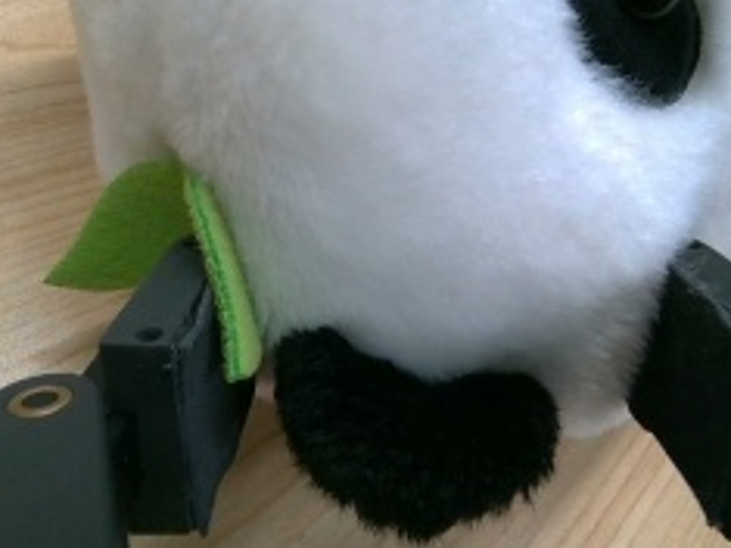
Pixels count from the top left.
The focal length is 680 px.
(1) Vertically in the frame, which direction is the black ear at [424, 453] from the panda: down or up?
Solution: down
(2) In the robot's view, is the black ear wider than 0.036 meters? True or false?
Solution: false
(3) For the green felt leaf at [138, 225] to end up at the black ear, does it shift right or left?
Solution: right
(4) I need the panda at the green felt leaf. Do I move it left or right in the picture?
Solution: left
(5) To put the panda at the green felt leaf, which way in the frame must it move? Answer with up or down.
Solution: down
